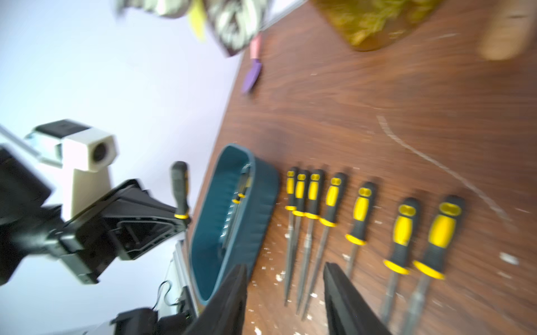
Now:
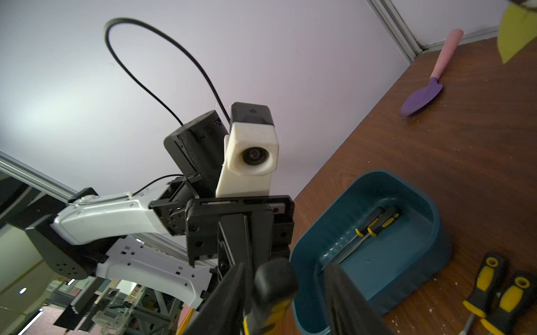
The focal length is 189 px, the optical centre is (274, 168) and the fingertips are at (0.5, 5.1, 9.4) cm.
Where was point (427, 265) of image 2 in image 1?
[263, 196]
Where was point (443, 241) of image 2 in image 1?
[268, 174]
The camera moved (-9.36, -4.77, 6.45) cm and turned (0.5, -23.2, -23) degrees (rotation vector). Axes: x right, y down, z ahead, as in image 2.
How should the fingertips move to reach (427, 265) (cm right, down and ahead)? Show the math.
Same point in image 1: (263, 196)
Lens distortion: small
With the camera's turn undone = (263, 196) rotated by (-0.5, 23.2, 23) degrees = (329, 208)
Disparity in x = 329 - 427 = -98 px
Pixels from centre = 329 - 274 = 55 px
Depth = (focal length · move right - pixels from centre · move ahead) / disparity = (189 · (-9.36) - 55 · 6.45) / (-98) = (-1769.04 - 354.75) / (-98) = -2123.79 / (-98) = 21.7 cm
Right of the camera ≈ 17.6 cm
Down from the camera ≈ 10.4 cm
From the fingertips = (right, down, depth) - fingertips = (17.6, 10.4, 21.7) - (0.5, 5.1, 9.4) = (17.1, 5.3, 12.3) cm
Between the fingers? no
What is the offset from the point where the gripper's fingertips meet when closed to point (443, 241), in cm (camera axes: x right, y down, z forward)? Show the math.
Same point in image 1: (268, 174)
Lens distortion: small
With the camera's turn undone = (268, 174) rotated by (-0.5, 23.2, 23) degrees = (343, 189)
Disparity in x = 343 - 443 = -100 px
Pixels from centre = 343 - 274 = 69 px
Depth = (focal length · move right - pixels from centre · move ahead) / disparity = (189 · (-9.36) - 69 · 6.45) / (-100) = (-1769.04 - 445.05) / (-100) = -2214.09 / (-100) = 22.1 cm
Right of the camera ≈ 19.8 cm
Down from the camera ≈ 8.0 cm
From the fingertips = (right, down, depth) - fingertips = (19.8, 8.0, 22.1) - (0.5, 5.1, 9.4) = (19.3, 2.9, 12.7) cm
Between the fingers? no
